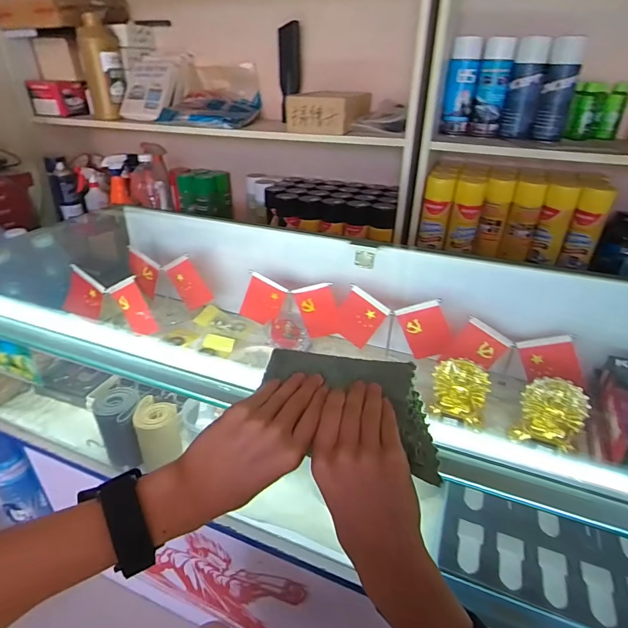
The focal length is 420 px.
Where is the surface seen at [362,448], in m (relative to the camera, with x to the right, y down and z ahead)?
(0.037, 0.103, 0.323)

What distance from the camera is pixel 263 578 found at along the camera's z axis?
0.748m

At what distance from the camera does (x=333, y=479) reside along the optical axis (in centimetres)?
31.9

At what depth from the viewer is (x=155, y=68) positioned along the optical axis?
128.8 centimetres

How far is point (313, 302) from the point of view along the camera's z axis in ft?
2.746

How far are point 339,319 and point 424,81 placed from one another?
0.560 metres

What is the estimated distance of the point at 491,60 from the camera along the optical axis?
0.959 m

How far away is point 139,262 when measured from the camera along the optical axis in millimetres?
951

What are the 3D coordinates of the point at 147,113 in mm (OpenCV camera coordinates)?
(-484, -583, 1218)

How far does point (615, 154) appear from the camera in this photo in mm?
891

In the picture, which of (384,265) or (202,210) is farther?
(202,210)

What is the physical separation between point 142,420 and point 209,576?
18.55 inches

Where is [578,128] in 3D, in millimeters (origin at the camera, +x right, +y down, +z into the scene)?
(640, -449, 1014)

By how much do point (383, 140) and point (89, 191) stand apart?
3.322ft

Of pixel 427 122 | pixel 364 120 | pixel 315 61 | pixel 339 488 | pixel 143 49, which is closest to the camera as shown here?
pixel 339 488

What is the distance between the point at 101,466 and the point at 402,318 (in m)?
0.549

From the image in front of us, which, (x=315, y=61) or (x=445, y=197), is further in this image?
(x=315, y=61)

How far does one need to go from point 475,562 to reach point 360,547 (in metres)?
0.241

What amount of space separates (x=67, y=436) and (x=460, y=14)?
128.2 cm

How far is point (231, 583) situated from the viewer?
810 millimetres

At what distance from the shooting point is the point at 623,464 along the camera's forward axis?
1.832ft

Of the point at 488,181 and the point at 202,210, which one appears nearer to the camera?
the point at 488,181

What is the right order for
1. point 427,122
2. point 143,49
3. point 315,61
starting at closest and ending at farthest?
point 427,122 → point 315,61 → point 143,49
